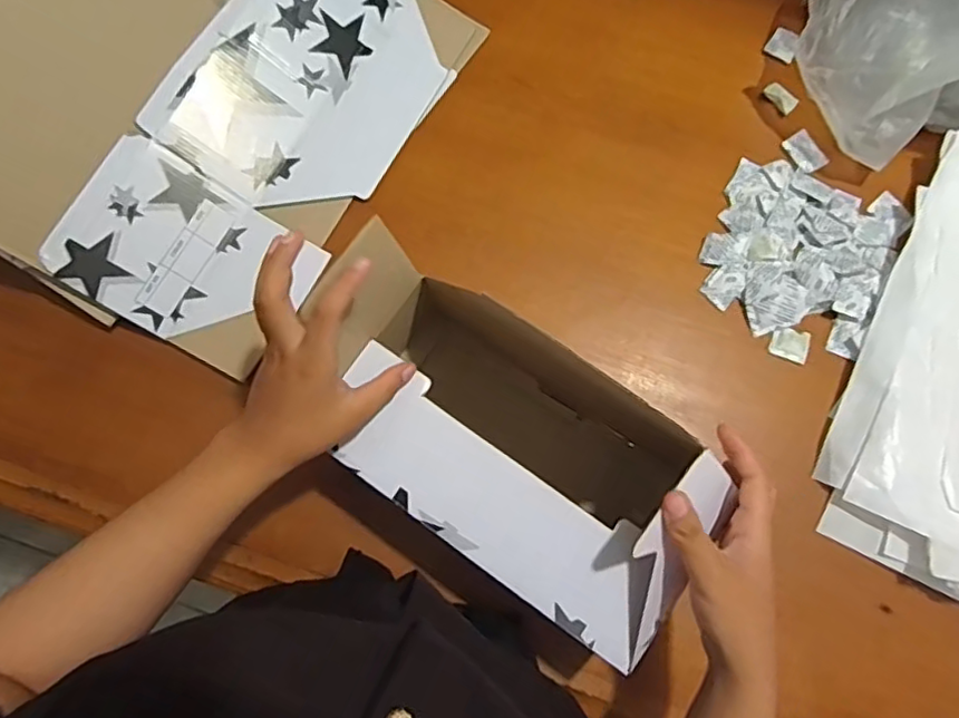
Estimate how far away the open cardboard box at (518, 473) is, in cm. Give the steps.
Edges: (304, 305), (681, 581)
True span ≈ 35.3 cm
Span in the image = √((681 − 304)² + (581 − 305)²) = 467 px
Focal length ≈ 650 px
Depth = focal length × true span / span in the image = 650 × 35.3 / 467 = 49.1 cm
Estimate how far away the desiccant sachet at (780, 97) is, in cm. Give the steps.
Edges: (767, 84), (793, 110)
True span ≈ 3.7 cm
Span in the image = √((793 − 767)² + (110 − 84)²) = 37 px
Depth = focal length × true span / span in the image = 650 × 3.7 / 37 = 65.0 cm
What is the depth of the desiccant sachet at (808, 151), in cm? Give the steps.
Edges: (791, 135), (818, 170)
True span ≈ 4.3 cm
Span in the image = √((818 − 791)² + (170 − 135)²) = 44 px
Depth = focal length × true span / span in the image = 650 × 4.3 / 44 = 63.5 cm
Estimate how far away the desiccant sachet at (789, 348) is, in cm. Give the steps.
Edges: (770, 338), (809, 349)
True span ≈ 3.7 cm
Span in the image = √((809 − 770)² + (349 − 338)²) = 41 px
Depth = focal length × true span / span in the image = 650 × 3.7 / 41 = 58.7 cm
